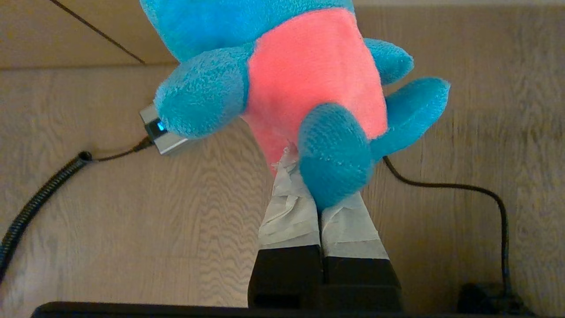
The camera is separated from the teal plush toy at (310, 79) by 12.1 centimeters.
Going straight from the teal plush toy at (310, 79) to the point at (313, 58) covers 1.0 centimeters.
From the lens, the point at (144, 80) is about 62.5 centimeters away.
A string stretched from the point at (144, 80) to the point at (530, 120) would measure 81.6 centimeters.
The distance from the camera to the point at (160, 161) exceeds that to the point at (236, 81) by 49.5 centimeters.
The segment joining the point at (120, 104) and the point at (236, 81) has a length of 61.2 centimeters.
The distance from the camera to the point at (120, 104) is 62.8 centimeters.
Of the point at (530, 120) and the point at (313, 58), the one sitting further away is the point at (530, 120).
